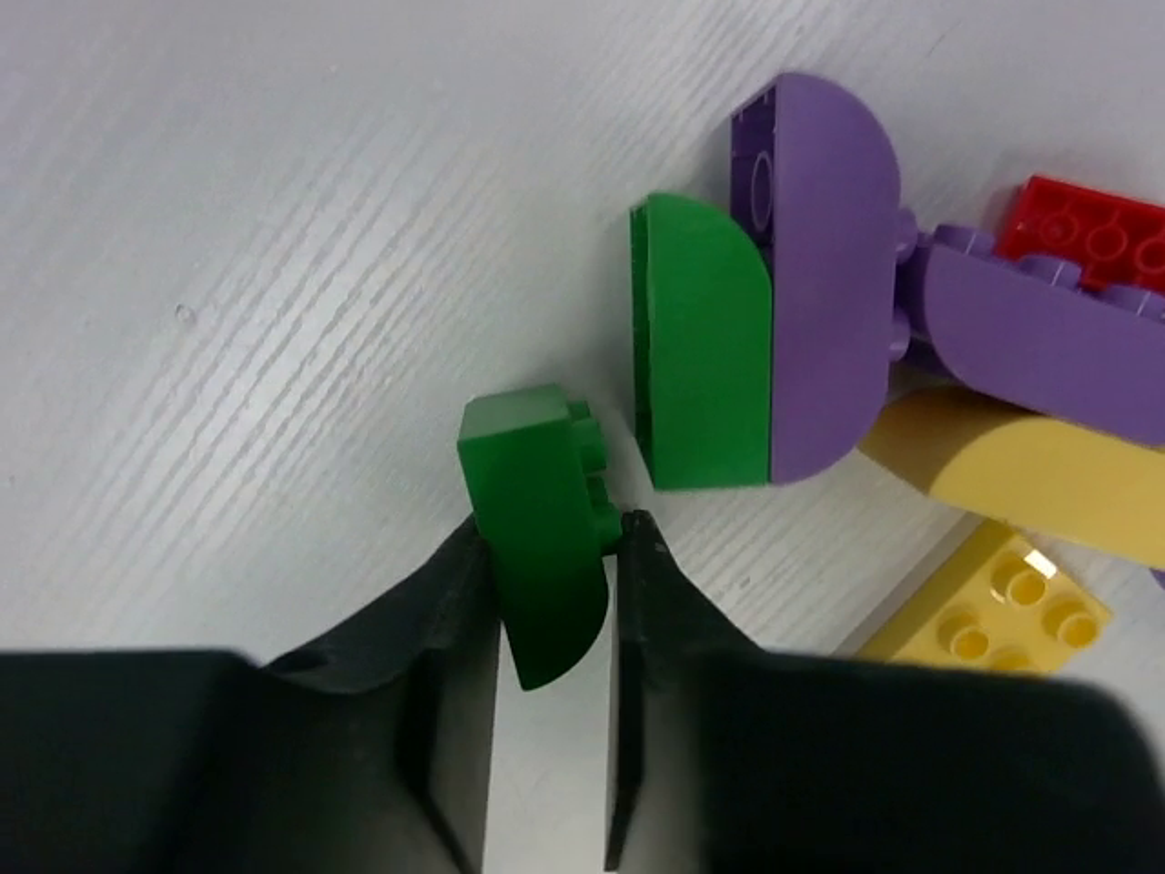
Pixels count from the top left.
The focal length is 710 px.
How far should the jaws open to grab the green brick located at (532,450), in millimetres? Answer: About 23 millimetres, judging by the image.
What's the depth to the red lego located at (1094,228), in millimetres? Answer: Looks like 125 millimetres.
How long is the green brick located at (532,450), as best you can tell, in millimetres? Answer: About 49 millimetres.
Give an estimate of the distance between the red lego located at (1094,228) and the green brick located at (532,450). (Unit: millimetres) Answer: 107 millimetres
